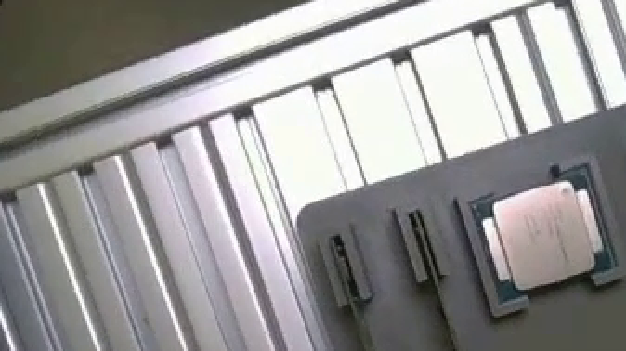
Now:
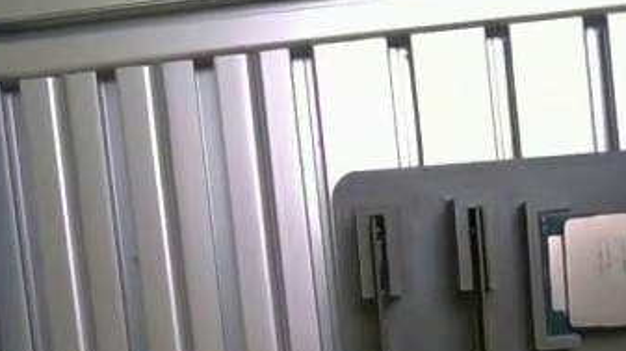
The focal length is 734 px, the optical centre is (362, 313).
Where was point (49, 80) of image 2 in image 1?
[39, 186]
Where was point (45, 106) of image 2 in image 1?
[41, 208]
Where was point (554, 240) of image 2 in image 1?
[487, 222]
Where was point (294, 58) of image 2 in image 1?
[238, 119]
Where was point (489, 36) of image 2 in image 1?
[396, 62]
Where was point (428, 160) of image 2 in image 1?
[368, 179]
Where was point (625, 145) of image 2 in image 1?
[531, 128]
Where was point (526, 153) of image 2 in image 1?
[449, 154]
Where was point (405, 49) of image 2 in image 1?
[330, 90]
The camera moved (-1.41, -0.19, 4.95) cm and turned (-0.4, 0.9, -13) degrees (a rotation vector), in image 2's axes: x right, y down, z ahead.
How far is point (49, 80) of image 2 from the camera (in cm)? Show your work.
Same point in image 1: (39, 186)
Lens distortion: small
Without the rotation = (39, 186) rotated by (0.4, -0.9, 13) degrees = (63, 109)
Parallax in y = 109 − 80 = 29 px
Pixels from centre = 109 − 313 = -204 px
Depth = (focal length × move down − pixels from centre × move ahead) ÷ parallax = (734 × (-0.19) − (-204) × 4.95) ÷ 29 = (-139.46 − (-1009.8)) ÷ 29 = 870.34 ÷ 29 = 30.0 cm
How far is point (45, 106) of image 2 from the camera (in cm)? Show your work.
Same point in image 1: (41, 208)
Lens distortion: small
Without the rotation = (41, 208) rotated by (0.4, -0.9, 13) degrees = (60, 131)
Parallax in y = 131 − 106 = 25 px
Pixels from centre = 131 − 313 = -182 px
Depth = (focal length × move down − pixels from centre × move ahead) ÷ parallax = (734 × (-0.19) − (-182) × 4.95) ÷ 25 = (-139.46 − (-900.9)) ÷ 25 = 761.44 ÷ 25 = 30.5 cm
